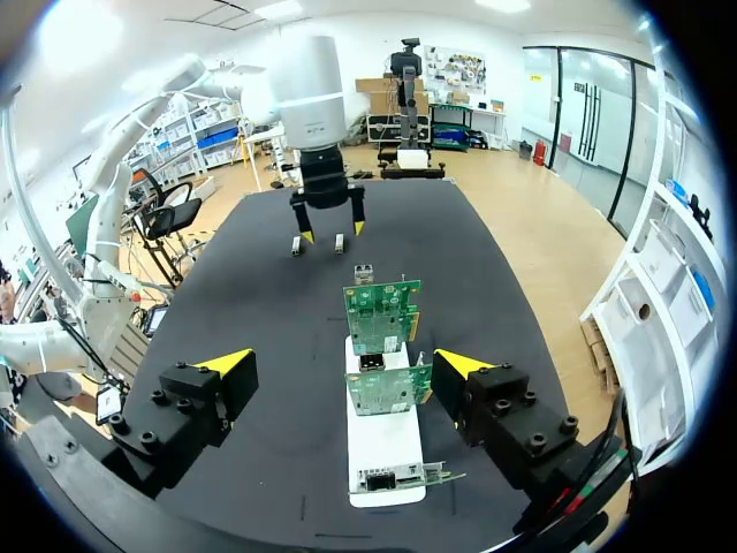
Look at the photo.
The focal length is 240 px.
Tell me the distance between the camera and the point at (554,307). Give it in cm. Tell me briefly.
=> Roughly 111.6 cm from the viewpoint.
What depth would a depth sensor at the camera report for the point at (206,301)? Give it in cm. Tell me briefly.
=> Somewhere near 39.7 cm.
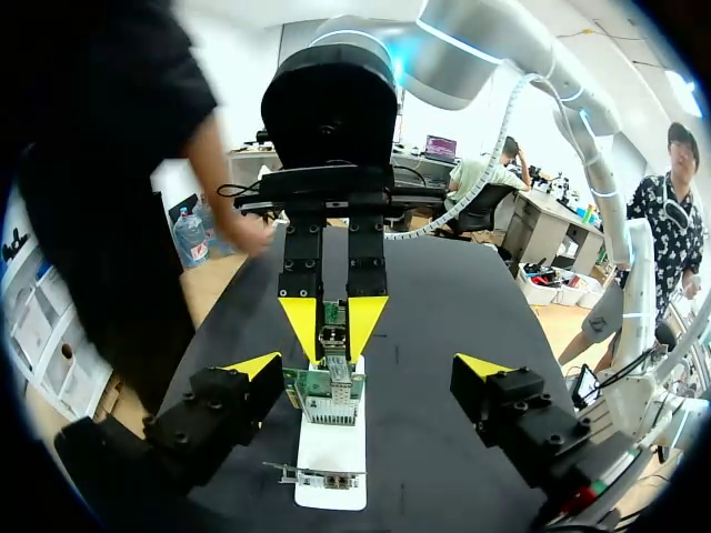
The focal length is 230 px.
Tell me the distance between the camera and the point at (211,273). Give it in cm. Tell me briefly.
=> Roughly 156.0 cm from the viewpoint.
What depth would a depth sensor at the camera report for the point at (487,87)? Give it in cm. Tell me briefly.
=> Somewhere near 192.0 cm.
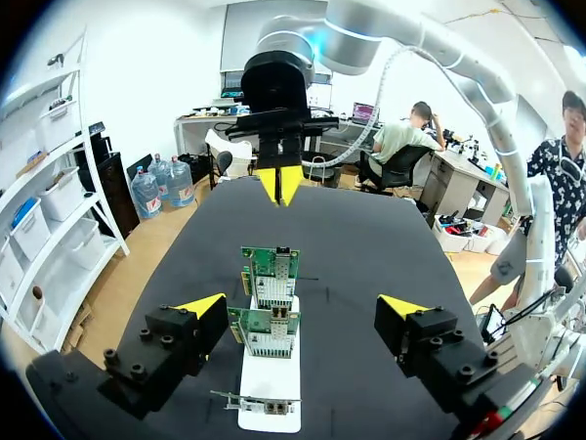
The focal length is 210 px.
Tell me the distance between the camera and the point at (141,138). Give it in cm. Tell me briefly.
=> Roughly 168.4 cm from the viewpoint.
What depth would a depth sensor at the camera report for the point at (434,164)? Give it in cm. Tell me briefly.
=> Somewhere near 165.0 cm.
